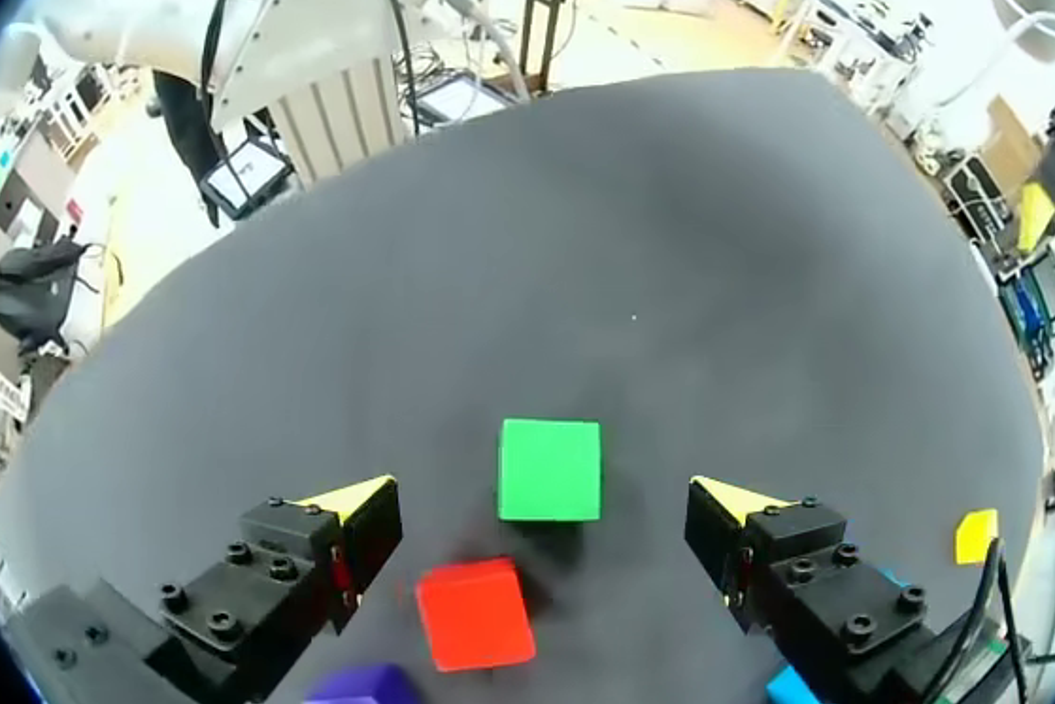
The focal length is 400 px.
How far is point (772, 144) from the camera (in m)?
0.24
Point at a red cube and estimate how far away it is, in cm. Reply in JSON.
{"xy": [472, 614], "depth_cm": 9.3}
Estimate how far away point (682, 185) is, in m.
0.21
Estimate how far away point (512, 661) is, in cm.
8.8
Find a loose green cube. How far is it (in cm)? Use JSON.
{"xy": [548, 470], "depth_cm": 11.2}
